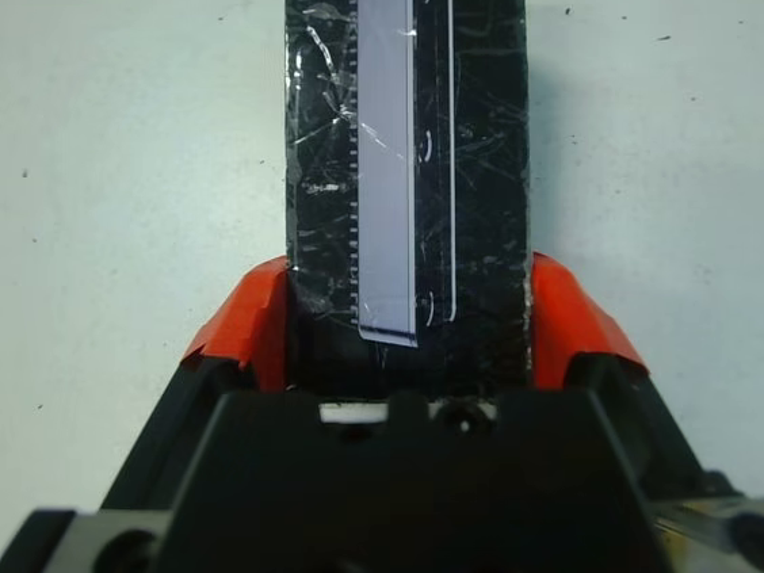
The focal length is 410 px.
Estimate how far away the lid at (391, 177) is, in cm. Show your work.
Physical span ≈ 6.1 cm
Edge pixels: (288, 178), (528, 176)
Apparent span = sqrt((528 - 288)^2 + (178 - 176)^2) = 240 px
Distance = focal length * physical span / apparent span = 410 * 6.1 / 240 = 10.4 cm
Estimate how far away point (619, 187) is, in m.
0.140
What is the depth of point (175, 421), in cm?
6.9
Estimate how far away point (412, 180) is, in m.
0.102
